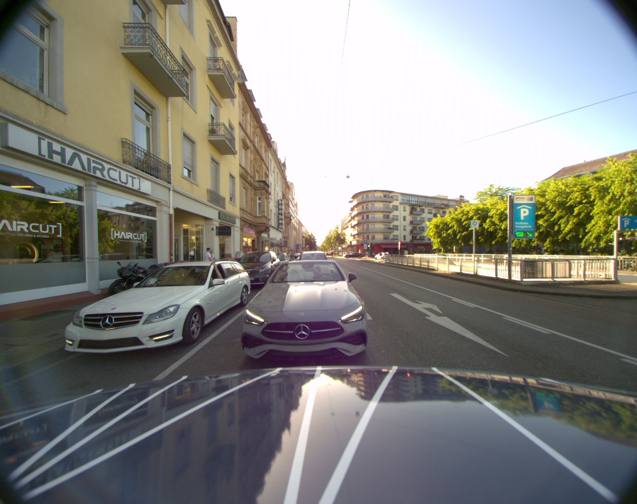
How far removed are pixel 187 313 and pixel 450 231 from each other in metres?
33.0

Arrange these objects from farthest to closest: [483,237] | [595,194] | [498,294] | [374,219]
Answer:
[374,219] → [483,237] → [595,194] → [498,294]

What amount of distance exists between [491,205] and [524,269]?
2154 centimetres

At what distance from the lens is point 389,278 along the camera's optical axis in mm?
13270

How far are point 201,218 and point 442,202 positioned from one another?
75.3m

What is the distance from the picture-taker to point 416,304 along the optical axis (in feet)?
22.5

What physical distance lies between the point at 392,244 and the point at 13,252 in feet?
203

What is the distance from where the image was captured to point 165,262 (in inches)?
388

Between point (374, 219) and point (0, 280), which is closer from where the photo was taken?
point (0, 280)

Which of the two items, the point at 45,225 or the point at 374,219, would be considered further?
the point at 374,219

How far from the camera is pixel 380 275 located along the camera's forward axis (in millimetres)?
15287

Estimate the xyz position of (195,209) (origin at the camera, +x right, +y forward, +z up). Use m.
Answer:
(-6.79, 12.19, 2.45)

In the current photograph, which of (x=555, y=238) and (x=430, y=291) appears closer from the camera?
(x=430, y=291)

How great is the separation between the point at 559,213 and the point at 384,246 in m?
41.3

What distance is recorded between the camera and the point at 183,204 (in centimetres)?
1122

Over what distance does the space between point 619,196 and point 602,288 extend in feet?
30.9

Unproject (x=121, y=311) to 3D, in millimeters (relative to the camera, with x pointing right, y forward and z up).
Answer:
(-3179, 3580, -915)

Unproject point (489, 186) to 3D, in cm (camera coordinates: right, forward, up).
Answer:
(3228, 4244, 1283)

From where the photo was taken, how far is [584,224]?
16459 mm

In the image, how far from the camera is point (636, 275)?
12647mm

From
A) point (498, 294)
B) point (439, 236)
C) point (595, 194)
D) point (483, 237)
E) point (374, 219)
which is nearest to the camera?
point (498, 294)

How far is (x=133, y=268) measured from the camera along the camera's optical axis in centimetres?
722

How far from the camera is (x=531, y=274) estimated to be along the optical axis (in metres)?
9.44
